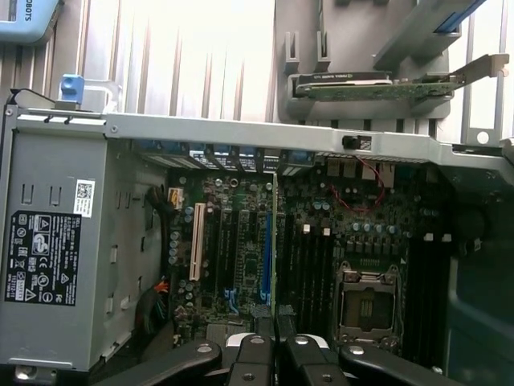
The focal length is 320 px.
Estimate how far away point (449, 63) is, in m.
0.379
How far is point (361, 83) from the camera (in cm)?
30.5
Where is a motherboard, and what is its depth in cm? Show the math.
Position in the image: (350, 215)
Edge pixels: (169, 248), (415, 256)
Span in pixels = √((415 − 169)² + (256 − 248)²) = 246 px
Physical span ≈ 28.1 cm
Distance = focal length × physical span / span in pixels = 320 × 28.1 / 246 = 36.6 cm
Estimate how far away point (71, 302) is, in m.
0.220
